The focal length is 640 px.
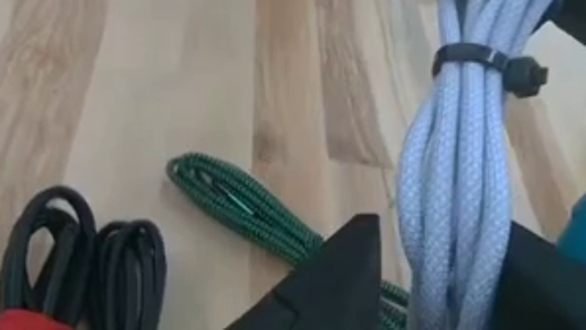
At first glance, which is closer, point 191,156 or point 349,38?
point 191,156

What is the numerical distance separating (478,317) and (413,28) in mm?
411

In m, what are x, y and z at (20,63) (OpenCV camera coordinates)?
(-0.139, -0.053, 0.345)

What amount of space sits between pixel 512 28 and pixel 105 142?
25.7 cm

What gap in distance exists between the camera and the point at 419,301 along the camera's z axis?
3.67 inches

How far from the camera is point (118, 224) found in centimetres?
28.1

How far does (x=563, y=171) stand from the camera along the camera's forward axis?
1.354 feet

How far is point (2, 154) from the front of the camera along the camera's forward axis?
30.7cm

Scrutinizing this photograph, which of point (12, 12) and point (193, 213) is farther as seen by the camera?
point (12, 12)

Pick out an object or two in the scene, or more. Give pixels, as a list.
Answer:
- bundled white braided cable (476,144)
- green coiled cord (260,219)

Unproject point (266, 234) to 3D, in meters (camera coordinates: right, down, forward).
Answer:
(-0.011, 0.033, 0.307)

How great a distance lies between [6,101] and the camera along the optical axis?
1.074 feet

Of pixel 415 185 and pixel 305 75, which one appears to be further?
pixel 305 75

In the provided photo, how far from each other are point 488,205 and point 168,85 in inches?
11.63

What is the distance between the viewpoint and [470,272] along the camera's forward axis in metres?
0.09

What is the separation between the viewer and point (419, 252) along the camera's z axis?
0.09 m

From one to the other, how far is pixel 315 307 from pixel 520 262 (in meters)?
0.03

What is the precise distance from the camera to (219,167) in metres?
0.32
